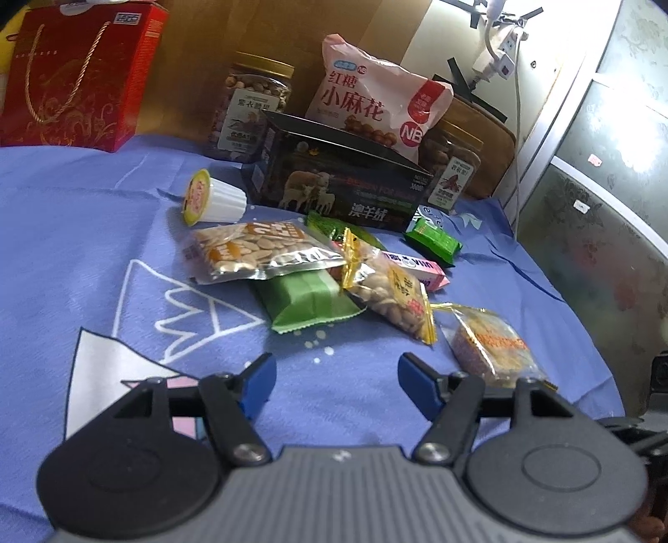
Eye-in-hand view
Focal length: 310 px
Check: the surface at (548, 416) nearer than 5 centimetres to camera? No.
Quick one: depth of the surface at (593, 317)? 50.5 centimetres.
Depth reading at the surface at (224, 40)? 33.4 centimetres.
